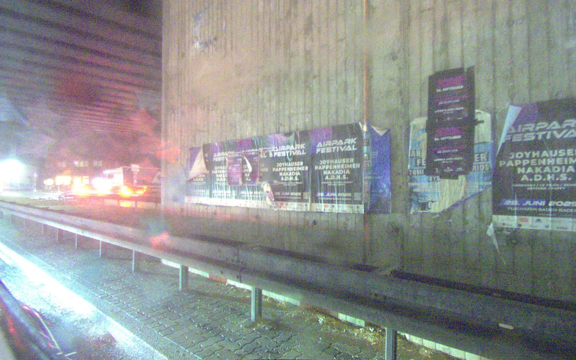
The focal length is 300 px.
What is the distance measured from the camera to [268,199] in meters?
3.43

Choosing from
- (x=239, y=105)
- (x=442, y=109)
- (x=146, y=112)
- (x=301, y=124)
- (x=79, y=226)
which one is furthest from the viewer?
(x=146, y=112)

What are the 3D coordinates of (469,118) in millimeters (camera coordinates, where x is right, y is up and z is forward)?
(1377, 435, 2214)

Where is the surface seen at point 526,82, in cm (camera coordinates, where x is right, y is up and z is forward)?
(164, 63, 202)

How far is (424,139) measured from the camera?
2.45 m

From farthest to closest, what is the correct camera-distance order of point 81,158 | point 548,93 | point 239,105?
point 81,158, point 239,105, point 548,93

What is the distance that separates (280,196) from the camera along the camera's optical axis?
3396 millimetres

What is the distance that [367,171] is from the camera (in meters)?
2.74

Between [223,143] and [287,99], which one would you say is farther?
[223,143]

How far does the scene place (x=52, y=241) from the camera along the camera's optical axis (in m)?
6.94

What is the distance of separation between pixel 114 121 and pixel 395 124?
59.5 ft

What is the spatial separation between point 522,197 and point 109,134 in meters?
23.8

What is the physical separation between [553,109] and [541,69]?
268 millimetres

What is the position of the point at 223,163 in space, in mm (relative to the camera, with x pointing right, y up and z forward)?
(-795, 208, 3987)

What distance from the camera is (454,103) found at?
229 cm

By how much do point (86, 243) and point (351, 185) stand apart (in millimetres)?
6710

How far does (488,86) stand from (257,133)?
7.66ft

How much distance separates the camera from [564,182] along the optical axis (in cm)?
190

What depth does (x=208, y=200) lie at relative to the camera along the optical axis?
13.8 feet

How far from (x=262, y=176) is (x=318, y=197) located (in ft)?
2.71

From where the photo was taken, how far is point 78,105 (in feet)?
44.9

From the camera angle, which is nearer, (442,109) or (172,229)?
(442,109)
